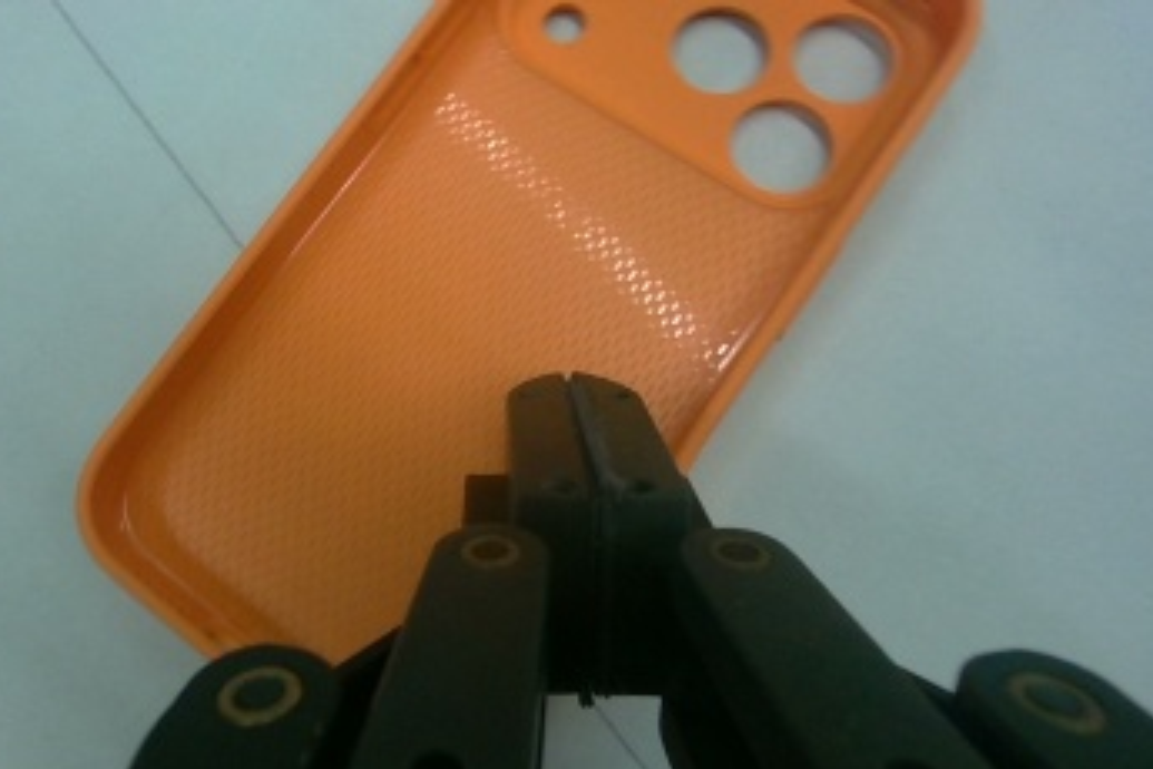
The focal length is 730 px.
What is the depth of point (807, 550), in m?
0.111
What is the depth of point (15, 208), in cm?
13.2
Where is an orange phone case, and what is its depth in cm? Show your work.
Location: (523, 229)
Opposite edges: (338, 134), (712, 420)
Size in pixels = sqrt((712 - 338)**2 + (420 - 134)**2) = 471 px
True size ~ 8.0 cm
Depth = focal length * true size / size in pixels = 730 * 8.0 / 471 = 12.4 cm
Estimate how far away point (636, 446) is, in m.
0.083
